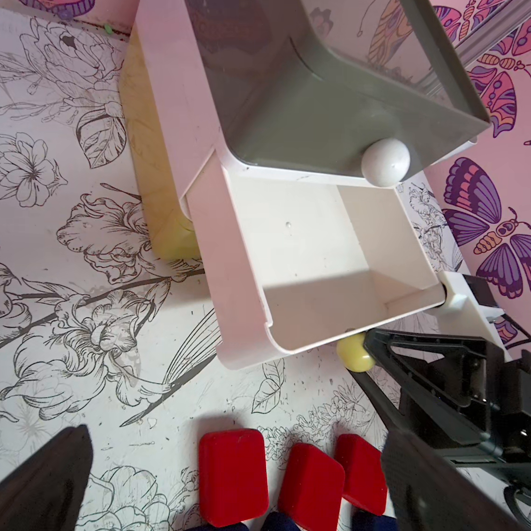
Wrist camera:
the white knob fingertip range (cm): 17.9
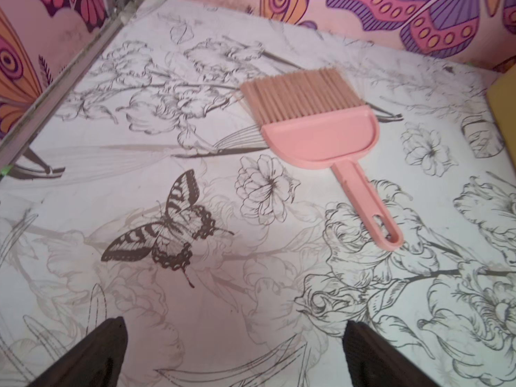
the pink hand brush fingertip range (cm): 19.8
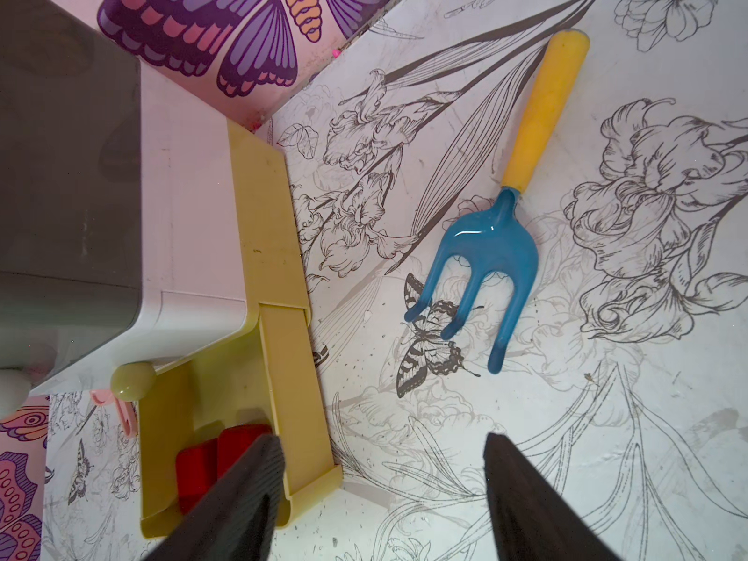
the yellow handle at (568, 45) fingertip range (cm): 25.1
